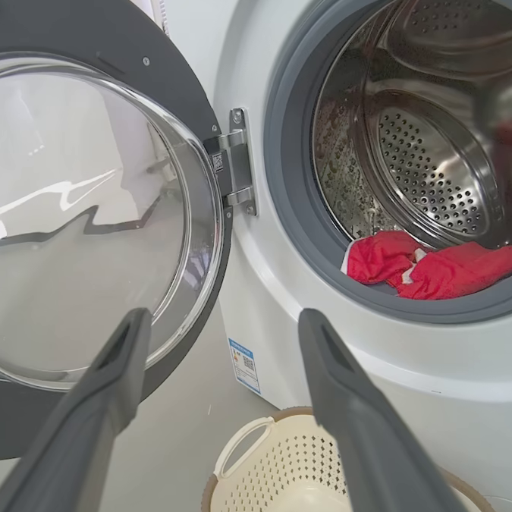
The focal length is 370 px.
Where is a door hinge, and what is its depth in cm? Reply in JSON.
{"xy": [228, 150], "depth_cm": 48.7}
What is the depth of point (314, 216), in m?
0.52
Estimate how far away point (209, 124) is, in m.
0.47
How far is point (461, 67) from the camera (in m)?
0.57
